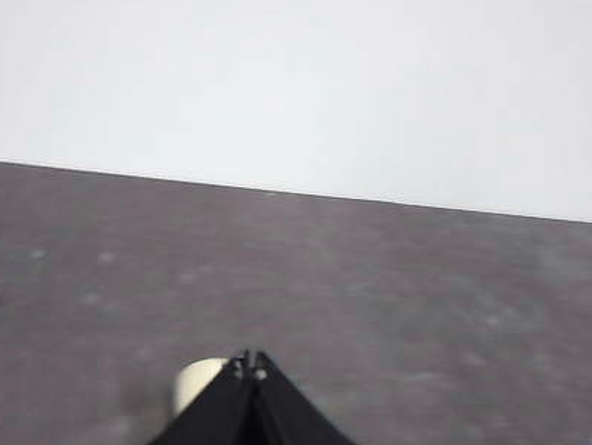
- Please report the distance between the lens and the surface at (49, 162). Use centimetres. Reply in plain English.
- The z-distance from the camera to the surface at (49, 162) is 76.3 cm.
- Camera-wise, the surface at (560, 369) or the surface at (311, 133), which is closer? Reply in plain English.
- In this photo, of the surface at (560, 369) and the surface at (311, 133), the one closer to the camera is the surface at (560, 369).
- At what distance from the camera does the surface at (442, 248) appear? Use centimetres. Reply in plain English.
- Along the camera's viewing axis, the surface at (442, 248) is 85.4 cm out.
- How far is the surface at (379, 198) from me, looking through this camera? Use centimetres. Reply in plain English.
- The camera sees the surface at (379, 198) at a depth of 93.2 cm.
- How far does the camera sit from the surface at (580, 243)? Use centimetres. Reply in plain English.
- The distance from the camera to the surface at (580, 243) is 98.5 cm.
- Estimate how far from the lens the surface at (254, 133) is. Use centimetres. Reply in plain English.
- Measured from the camera, the surface at (254, 133) is 82.2 cm away.
- Taking depth into account, what's the distance between the surface at (311, 133) and the surface at (442, 248)? Use centimetres. Reply in plain English.
- Straight-line distance, the surface at (311, 133) to the surface at (442, 248): 21.9 cm.
- The surface at (560, 369) to the surface at (254, 133), how far? Use centimetres. Reply in plain English.
- In the real scene, the surface at (560, 369) and the surface at (254, 133) are separated by 42.7 cm, point to point.
